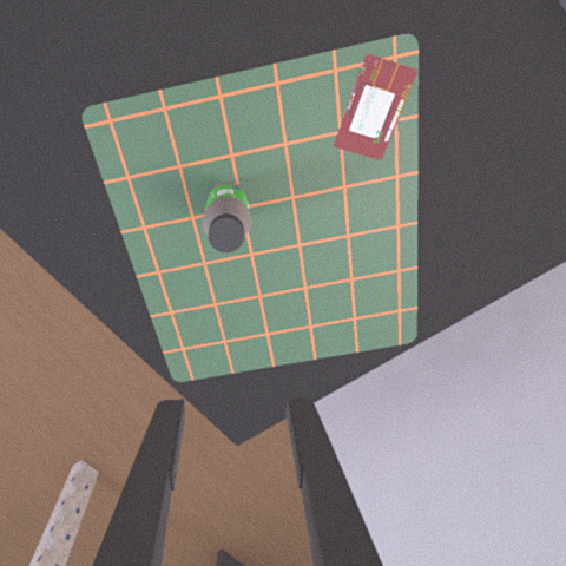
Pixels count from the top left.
The lateral and vertical move bringing the gripper in line with the bottle is 5 mm left and 3 mm up.
The gripper is lined up with the card once it moves 141 mm right and 80 mm up.
The z-distance from the camera to the bottle is 304 mm.
Right now, point (211, 230) is 201 mm from the gripper tips.
Relative to the gripper, point (45, 230) is on the left.
